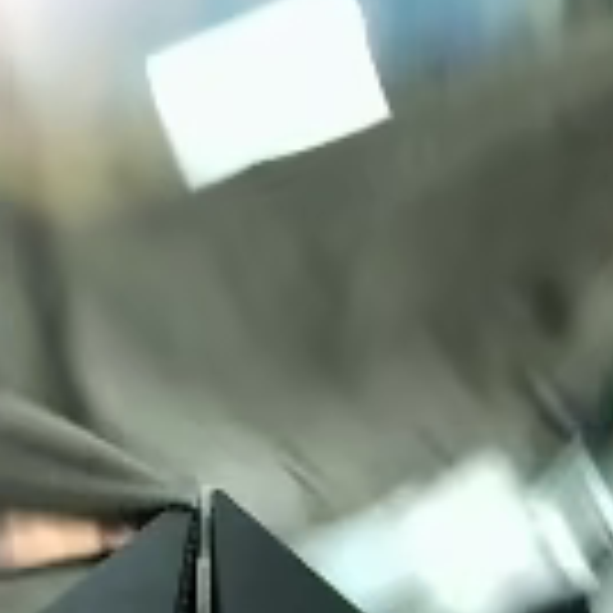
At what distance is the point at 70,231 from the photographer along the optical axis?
708mm

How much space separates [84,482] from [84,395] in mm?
68

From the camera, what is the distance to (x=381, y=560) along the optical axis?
771 millimetres

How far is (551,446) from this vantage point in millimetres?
929

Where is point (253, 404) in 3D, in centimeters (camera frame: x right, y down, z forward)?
(-3.6, 6.8, 76.1)

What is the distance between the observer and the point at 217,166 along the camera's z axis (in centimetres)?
80.3

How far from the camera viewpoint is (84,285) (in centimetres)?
70.0

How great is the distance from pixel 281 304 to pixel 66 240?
17.4 centimetres

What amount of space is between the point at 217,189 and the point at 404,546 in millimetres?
290

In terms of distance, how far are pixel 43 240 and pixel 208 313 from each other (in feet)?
0.429

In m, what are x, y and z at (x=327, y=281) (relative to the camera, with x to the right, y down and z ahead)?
(0.015, -0.019, 0.836)

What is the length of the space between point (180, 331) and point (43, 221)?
120mm

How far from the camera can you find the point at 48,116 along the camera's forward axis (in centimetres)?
72.4

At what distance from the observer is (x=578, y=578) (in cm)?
85.0

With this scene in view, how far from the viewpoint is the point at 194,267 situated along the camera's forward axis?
764mm

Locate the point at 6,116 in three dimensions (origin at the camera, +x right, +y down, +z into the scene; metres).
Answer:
(-0.194, -0.123, 0.704)

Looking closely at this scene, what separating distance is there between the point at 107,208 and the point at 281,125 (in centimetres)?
18.6

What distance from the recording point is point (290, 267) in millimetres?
819
